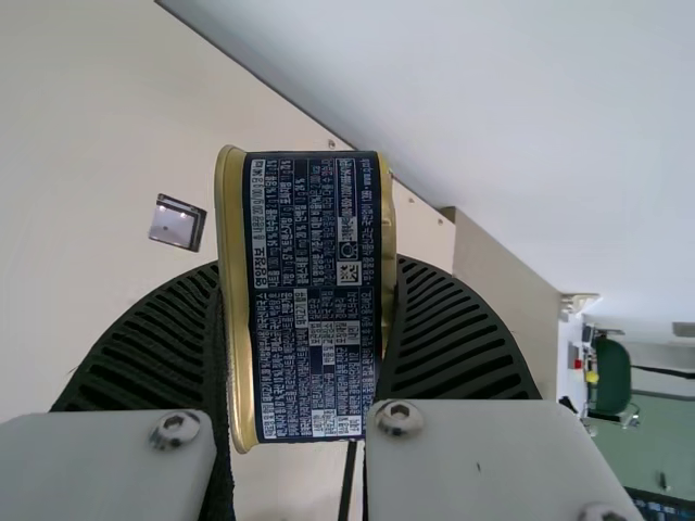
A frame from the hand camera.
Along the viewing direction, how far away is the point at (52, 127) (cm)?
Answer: 38.6 cm
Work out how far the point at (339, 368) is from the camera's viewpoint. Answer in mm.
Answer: 117 mm
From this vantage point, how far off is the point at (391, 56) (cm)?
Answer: 55.4 cm
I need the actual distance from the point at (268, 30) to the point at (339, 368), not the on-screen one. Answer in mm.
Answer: 541 mm
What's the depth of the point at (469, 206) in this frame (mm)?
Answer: 1013 mm
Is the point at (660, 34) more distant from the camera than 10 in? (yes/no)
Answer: yes
